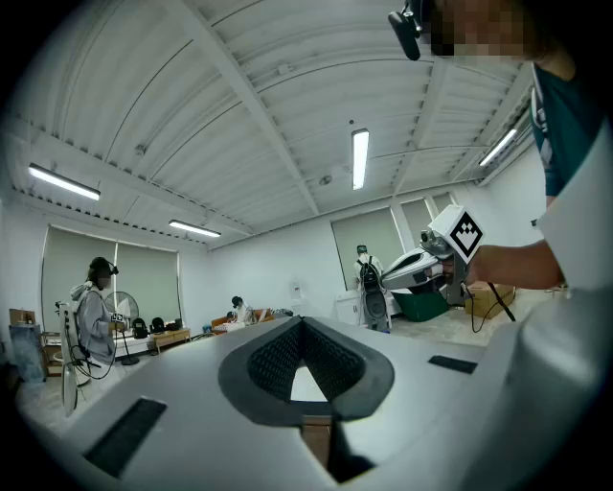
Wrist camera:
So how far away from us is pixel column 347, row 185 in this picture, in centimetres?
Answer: It's roughly 287.6 centimetres from the lens.
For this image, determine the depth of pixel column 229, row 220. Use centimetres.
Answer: Close to 319.4 centimetres.
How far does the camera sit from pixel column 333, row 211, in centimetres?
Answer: 371.5 centimetres from the camera.
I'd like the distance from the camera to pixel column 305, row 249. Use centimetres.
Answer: Depth: 373.1 centimetres.
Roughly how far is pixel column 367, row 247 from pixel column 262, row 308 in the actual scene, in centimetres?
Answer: Somewhere around 321.3 centimetres.
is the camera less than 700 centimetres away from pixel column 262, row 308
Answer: yes
